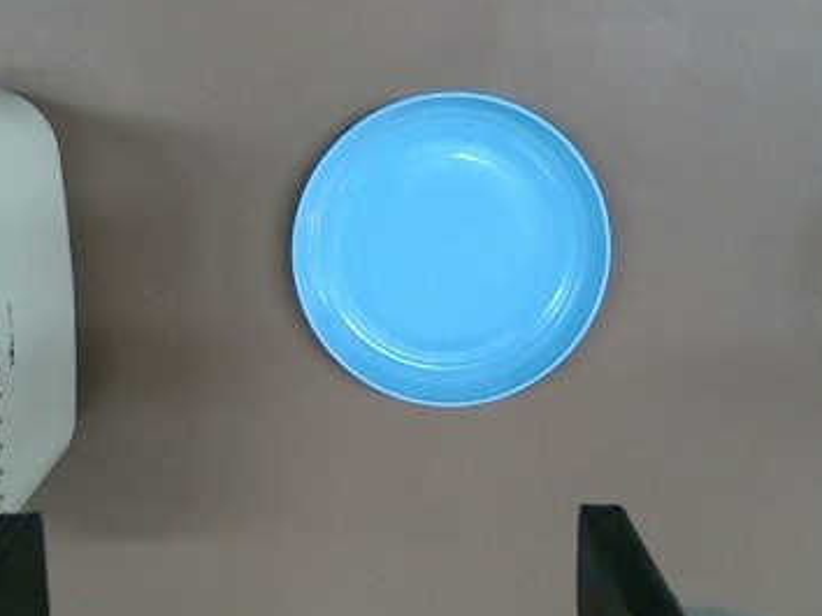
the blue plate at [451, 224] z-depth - 57.3 centimeters
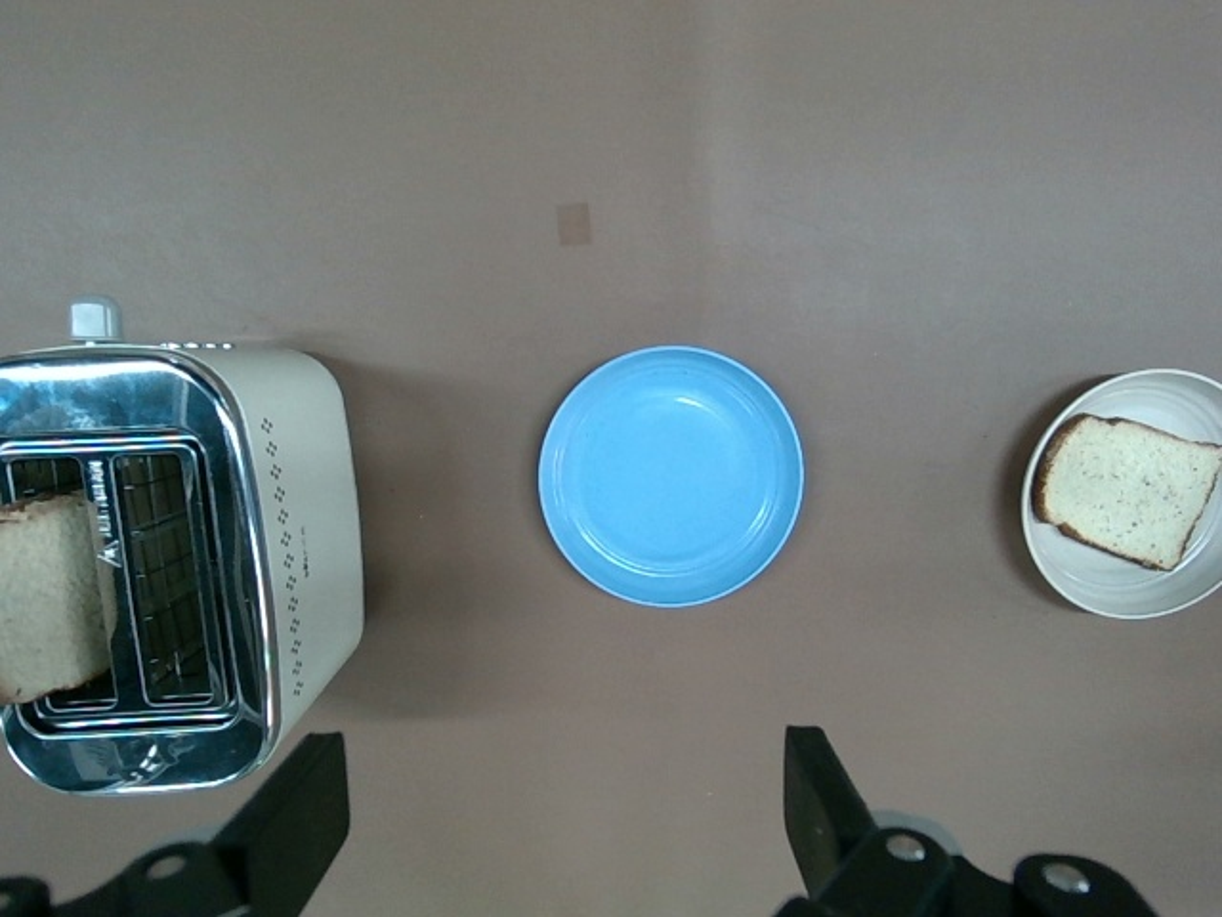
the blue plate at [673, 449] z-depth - 56.6 centimeters
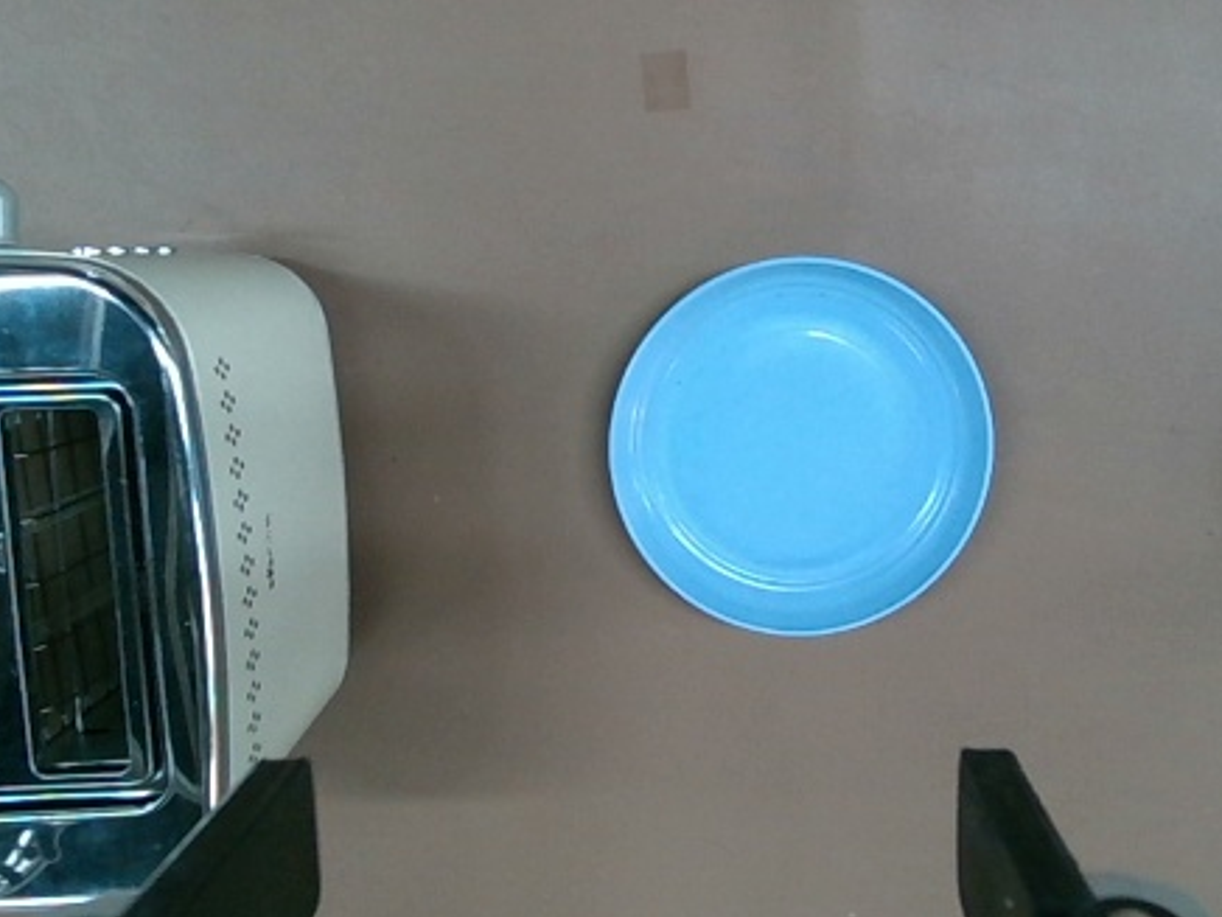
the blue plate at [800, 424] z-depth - 57.4 centimeters
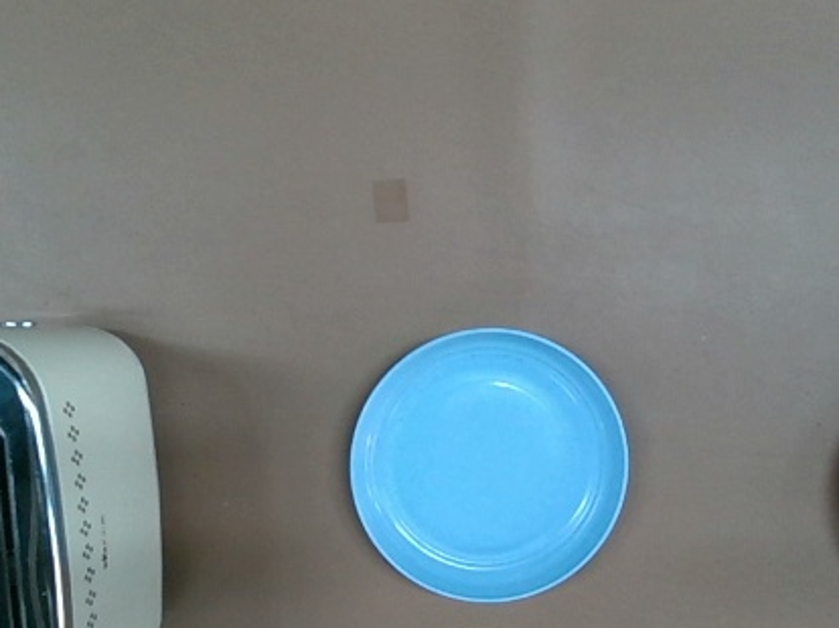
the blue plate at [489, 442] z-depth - 57.3 centimeters
